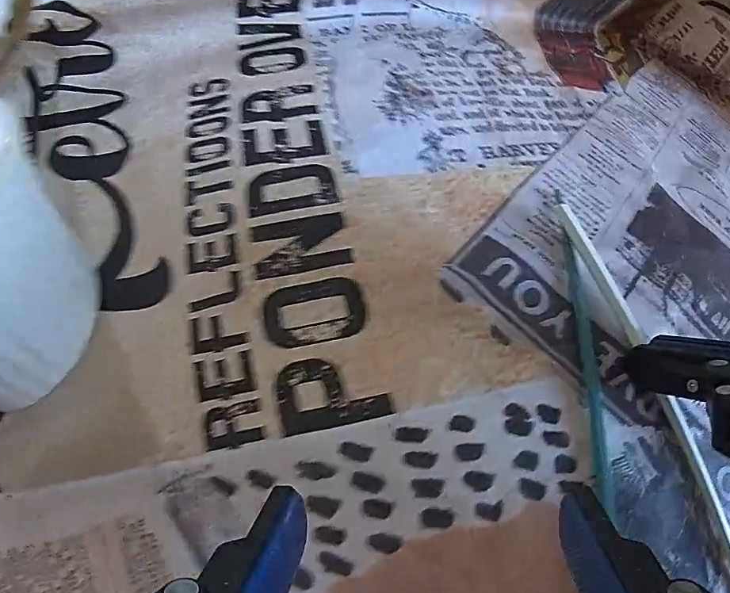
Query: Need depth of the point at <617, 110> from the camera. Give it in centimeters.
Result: Its depth is about 27.1 cm.
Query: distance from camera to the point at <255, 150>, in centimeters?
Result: 23.1 cm from the camera.
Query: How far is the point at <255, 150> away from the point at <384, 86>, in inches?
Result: Around 3.2 in.
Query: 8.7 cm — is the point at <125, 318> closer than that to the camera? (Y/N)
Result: N
